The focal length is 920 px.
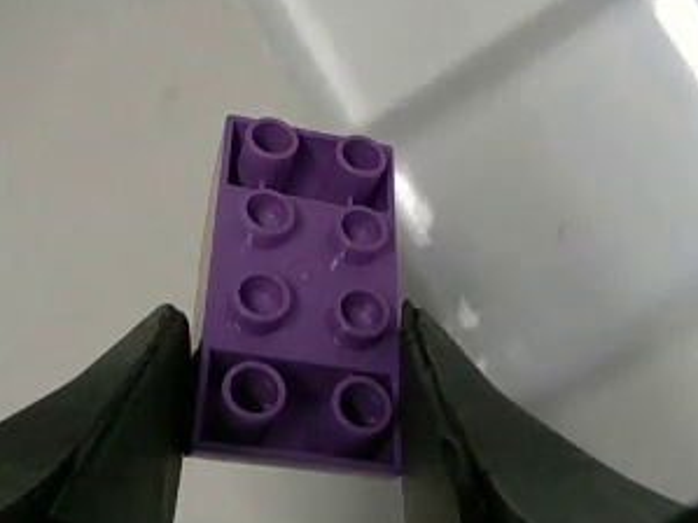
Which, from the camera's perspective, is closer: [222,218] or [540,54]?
[222,218]

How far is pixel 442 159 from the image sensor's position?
263 mm

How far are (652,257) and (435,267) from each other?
60 millimetres

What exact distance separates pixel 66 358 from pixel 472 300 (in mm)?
145

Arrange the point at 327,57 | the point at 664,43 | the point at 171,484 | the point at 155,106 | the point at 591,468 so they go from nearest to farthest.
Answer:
the point at 591,468, the point at 171,484, the point at 664,43, the point at 327,57, the point at 155,106

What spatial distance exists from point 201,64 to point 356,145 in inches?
5.81

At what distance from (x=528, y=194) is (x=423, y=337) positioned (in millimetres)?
135

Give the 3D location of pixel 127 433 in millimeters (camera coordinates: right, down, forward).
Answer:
(-24, 18, 99)

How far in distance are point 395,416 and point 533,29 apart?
154mm

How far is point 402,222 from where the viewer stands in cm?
26.8

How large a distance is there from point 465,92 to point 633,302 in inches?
2.93

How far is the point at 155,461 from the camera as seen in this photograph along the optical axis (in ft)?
0.375

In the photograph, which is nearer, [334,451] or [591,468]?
[591,468]

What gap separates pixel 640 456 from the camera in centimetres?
24.8

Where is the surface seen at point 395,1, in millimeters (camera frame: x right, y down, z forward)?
(14, -77, 267)

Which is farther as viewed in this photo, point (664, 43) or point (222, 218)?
point (664, 43)

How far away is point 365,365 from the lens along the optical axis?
0.137m

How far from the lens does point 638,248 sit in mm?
245

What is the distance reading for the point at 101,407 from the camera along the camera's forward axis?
0.100m

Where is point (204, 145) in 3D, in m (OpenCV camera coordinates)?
(-0.047, -0.037, 0.294)

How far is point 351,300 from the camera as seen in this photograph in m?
0.141

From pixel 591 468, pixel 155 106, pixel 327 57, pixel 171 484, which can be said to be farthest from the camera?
pixel 155 106

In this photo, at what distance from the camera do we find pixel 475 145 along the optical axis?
0.260 metres
